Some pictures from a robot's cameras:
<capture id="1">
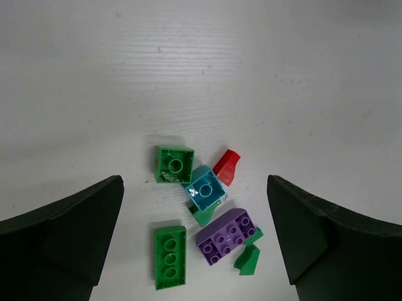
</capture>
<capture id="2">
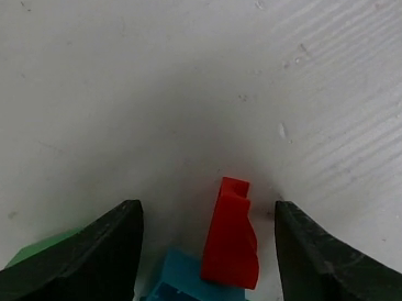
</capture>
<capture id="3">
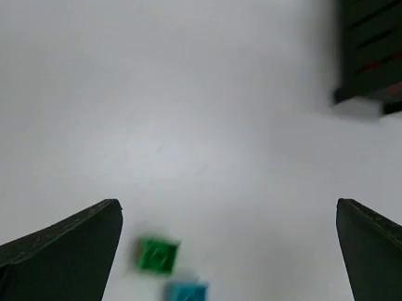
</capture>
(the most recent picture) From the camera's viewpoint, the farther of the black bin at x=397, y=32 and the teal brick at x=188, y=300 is the black bin.
